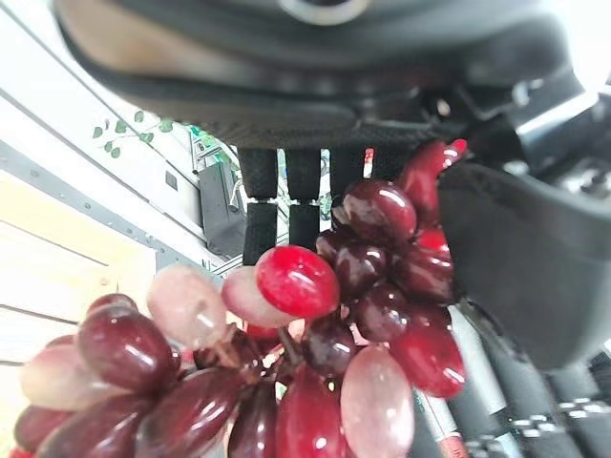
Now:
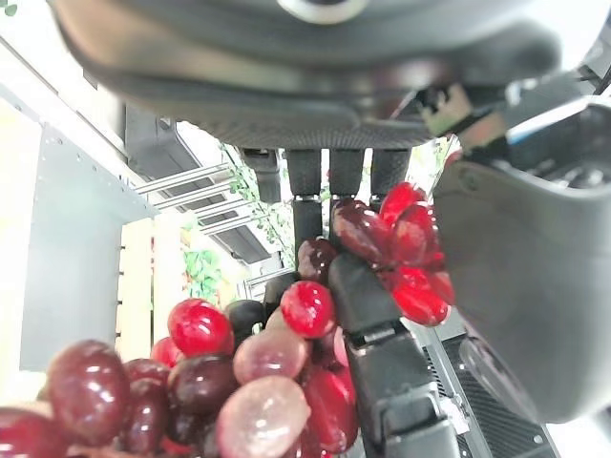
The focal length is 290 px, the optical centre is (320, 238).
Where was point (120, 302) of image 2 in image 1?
hidden
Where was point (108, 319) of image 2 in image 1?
hidden
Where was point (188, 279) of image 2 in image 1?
hidden
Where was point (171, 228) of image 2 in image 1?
hidden
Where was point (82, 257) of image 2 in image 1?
hidden
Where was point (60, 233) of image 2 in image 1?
hidden
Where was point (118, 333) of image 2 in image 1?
hidden
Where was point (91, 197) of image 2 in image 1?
hidden
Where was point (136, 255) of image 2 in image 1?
hidden
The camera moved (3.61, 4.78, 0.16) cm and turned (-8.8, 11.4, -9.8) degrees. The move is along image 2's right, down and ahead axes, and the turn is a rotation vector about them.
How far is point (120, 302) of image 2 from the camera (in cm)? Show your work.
In image 1: hidden, so can't triangulate
Depth by eye: about 59.3 cm
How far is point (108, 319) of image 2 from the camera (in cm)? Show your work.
In image 1: hidden, so can't triangulate
Depth by eye: about 56.4 cm
